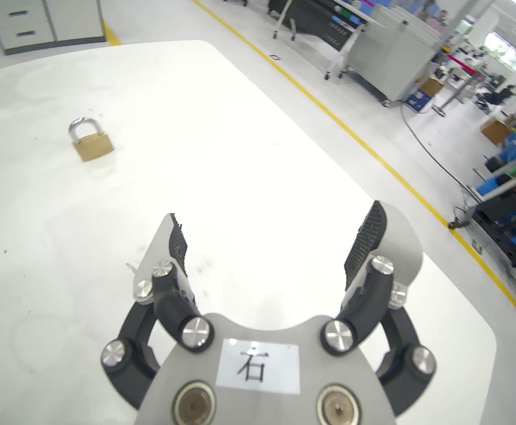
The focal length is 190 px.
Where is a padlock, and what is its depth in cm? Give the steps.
Location: (92, 146)
Edges: (80, 117), (98, 157)
Span in the image = sqrt((98 - 80)^2 + (157 - 117)^2) = 44 px
True span: about 5.8 cm
Depth = focal length * true span / span in the image = 190 * 5.8 / 44 = 25.0 cm
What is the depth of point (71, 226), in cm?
22.0
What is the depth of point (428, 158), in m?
2.29
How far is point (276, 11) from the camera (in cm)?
321.4
